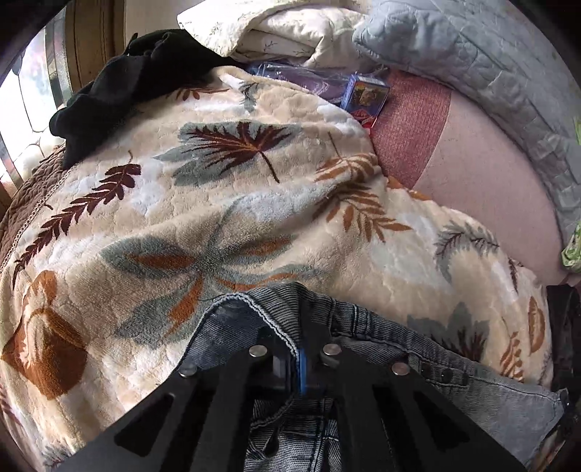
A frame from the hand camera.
[request] Where along the depth axis is the small box, counting from the camera? Reply in plain English.
[reply] Around 247 mm.
